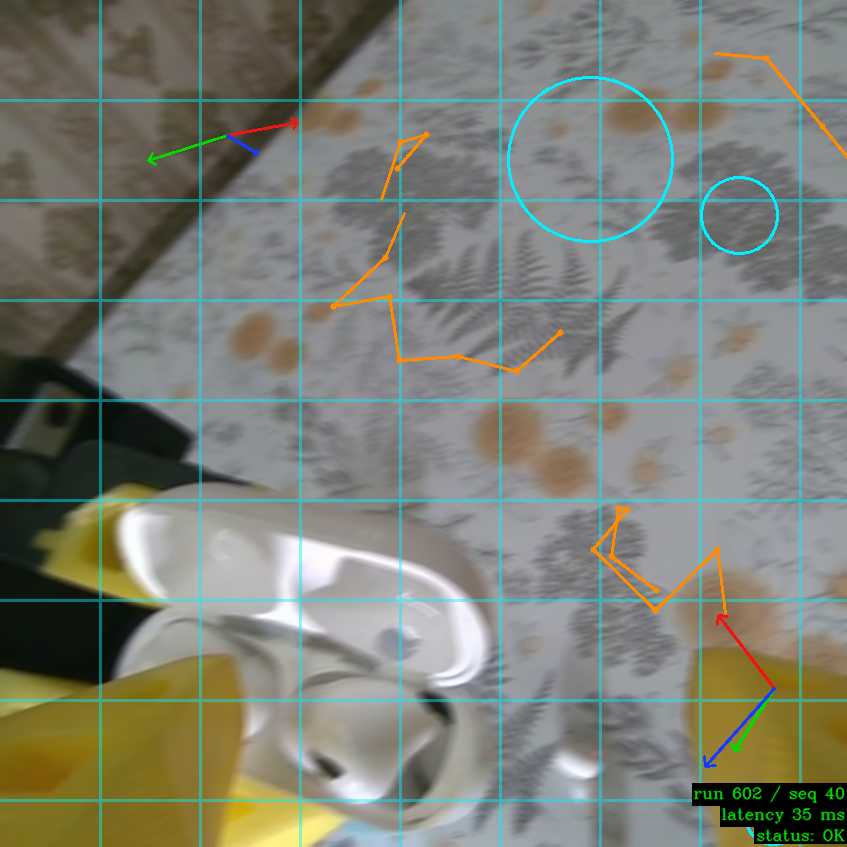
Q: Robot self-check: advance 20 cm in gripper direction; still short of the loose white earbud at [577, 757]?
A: no
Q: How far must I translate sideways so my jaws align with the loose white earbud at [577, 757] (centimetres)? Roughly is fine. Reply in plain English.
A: 5 cm right to line up with the loose white earbud at [577, 757].
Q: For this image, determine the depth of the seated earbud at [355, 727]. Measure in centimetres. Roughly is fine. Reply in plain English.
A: Looks like 9 cm.
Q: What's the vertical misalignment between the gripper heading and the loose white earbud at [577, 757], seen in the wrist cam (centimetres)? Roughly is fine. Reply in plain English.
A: Offset is 18 cm down.
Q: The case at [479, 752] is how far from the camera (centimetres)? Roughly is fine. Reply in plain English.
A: The case at [479, 752] sits about 10 cm away.
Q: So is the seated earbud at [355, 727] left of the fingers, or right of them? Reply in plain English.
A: Pretty sure it's left.
